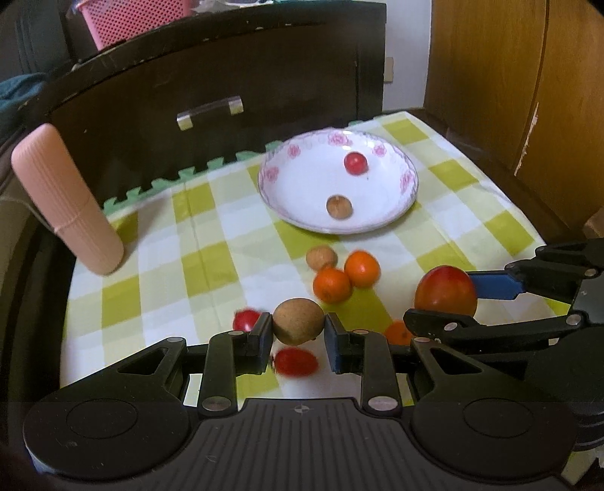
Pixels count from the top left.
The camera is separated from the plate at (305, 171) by 35.4cm.
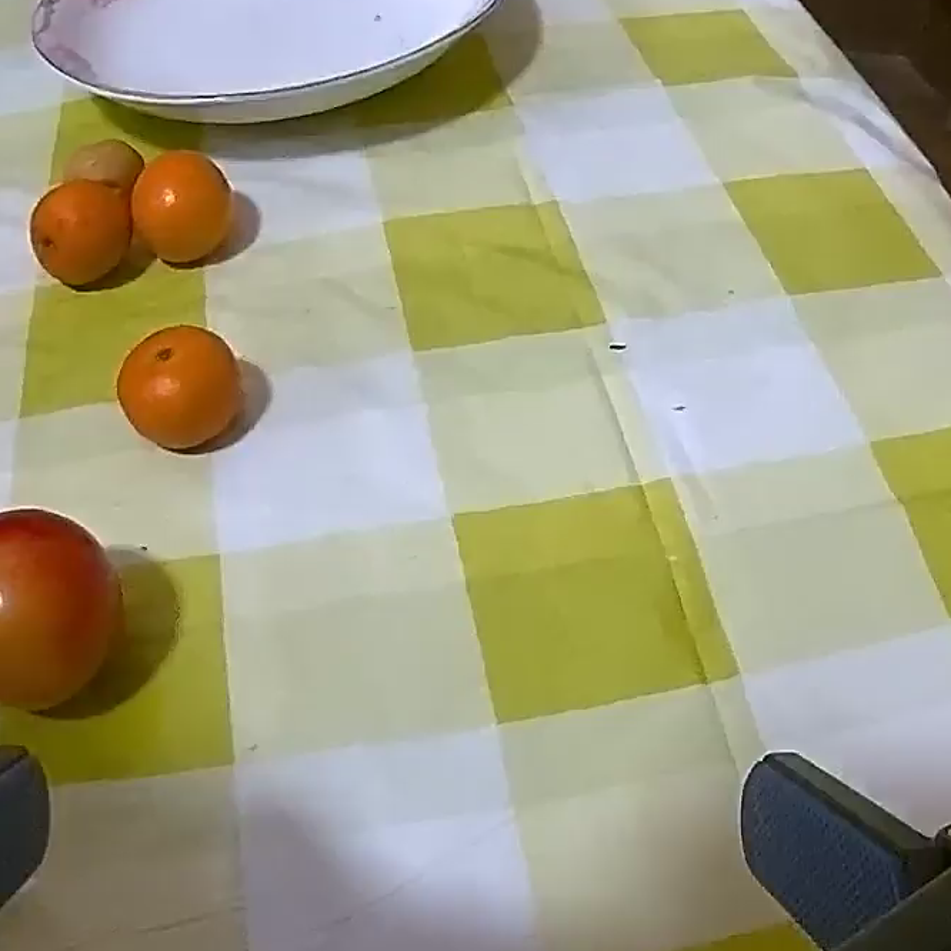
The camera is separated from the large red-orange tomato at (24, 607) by 21.1cm.
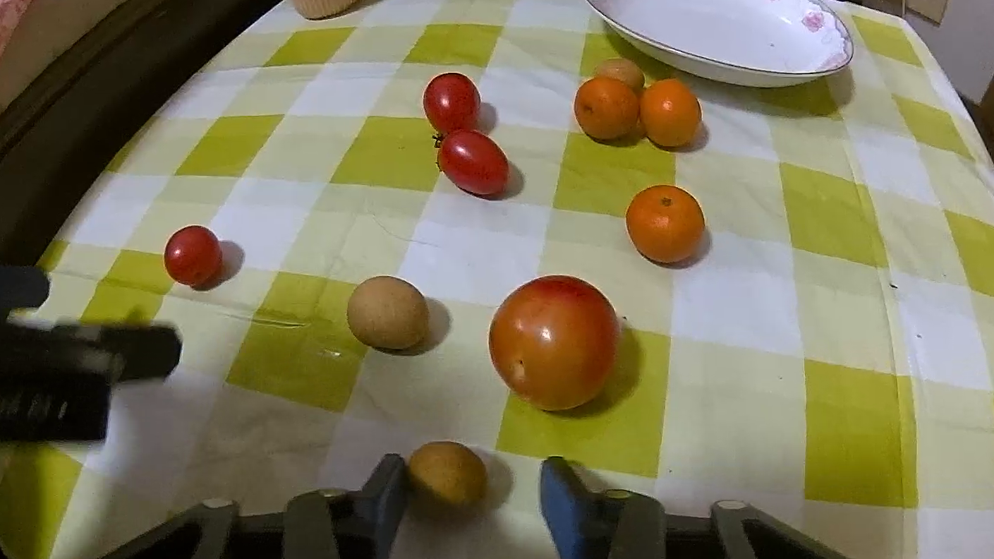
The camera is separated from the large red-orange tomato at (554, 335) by 15.7cm.
